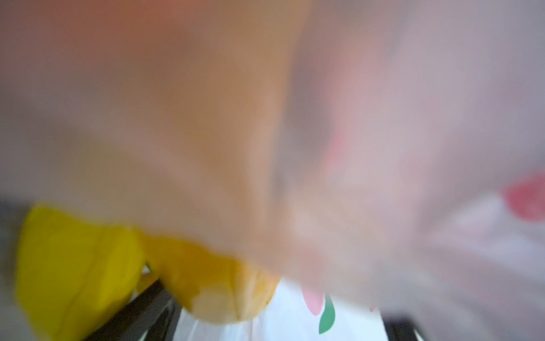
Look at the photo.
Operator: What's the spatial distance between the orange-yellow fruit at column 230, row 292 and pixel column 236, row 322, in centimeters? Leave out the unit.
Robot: 1.8
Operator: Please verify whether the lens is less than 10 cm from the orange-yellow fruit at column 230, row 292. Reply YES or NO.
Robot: YES
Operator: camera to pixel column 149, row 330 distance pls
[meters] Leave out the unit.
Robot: 0.077
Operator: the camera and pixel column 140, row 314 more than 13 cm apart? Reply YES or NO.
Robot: NO
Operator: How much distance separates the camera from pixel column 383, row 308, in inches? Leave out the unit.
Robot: 3.4
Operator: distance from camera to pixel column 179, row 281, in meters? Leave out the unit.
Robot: 0.073
